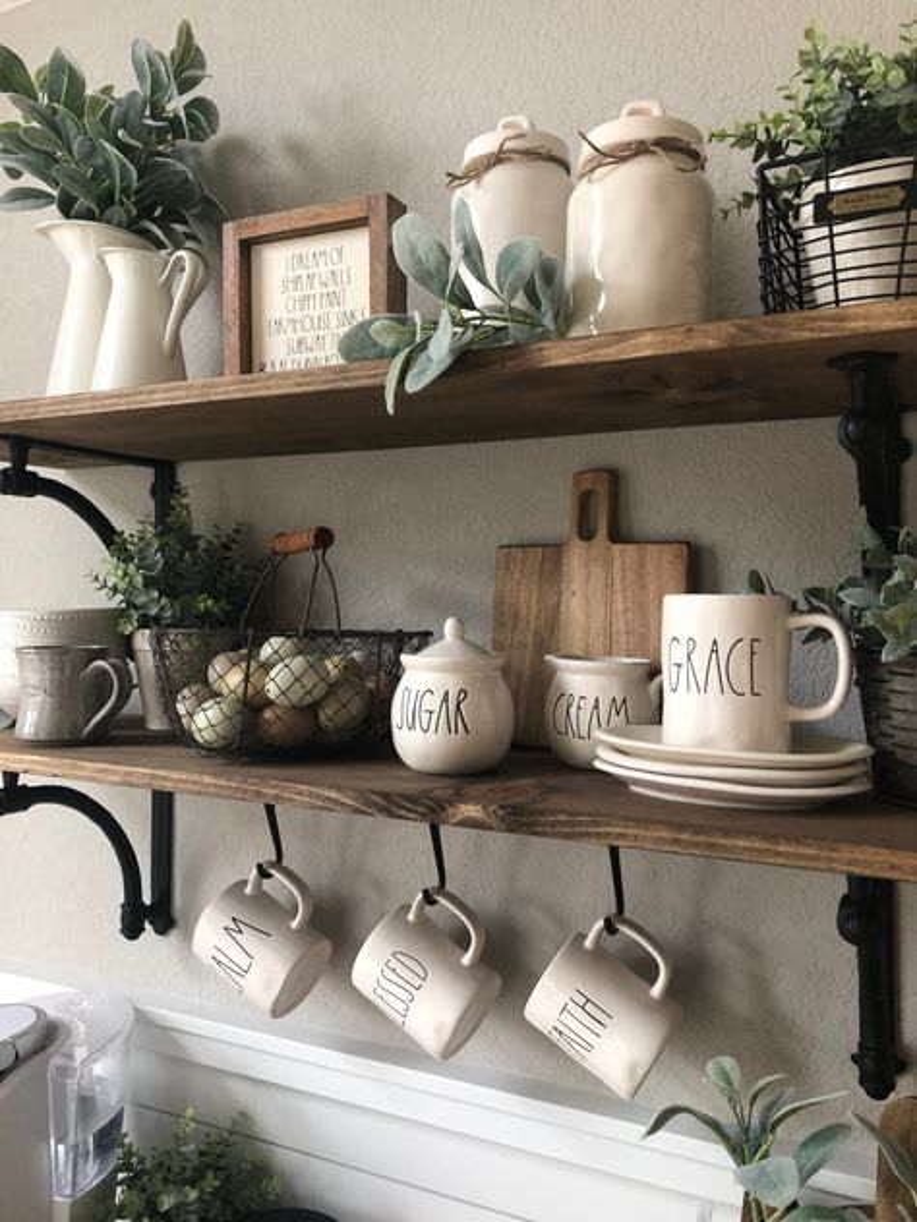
Relative to the camera, the white ceramic canister at column 639, row 225 sits at a depth of 115.5 centimeters.
The physical length of the white ceramic canister at column 639, row 225 comes to roughly 17.1 centimeters.
For the small white vase at column 82, row 298 versus the white saucer at column 734, row 758, the larger object is the white saucer.
The white saucer at column 734, row 758 lies at roughly 107.1 centimeters from the camera.
The distance from the camera to the white ceramic mug at column 738, row 669 is 109.7 centimeters.
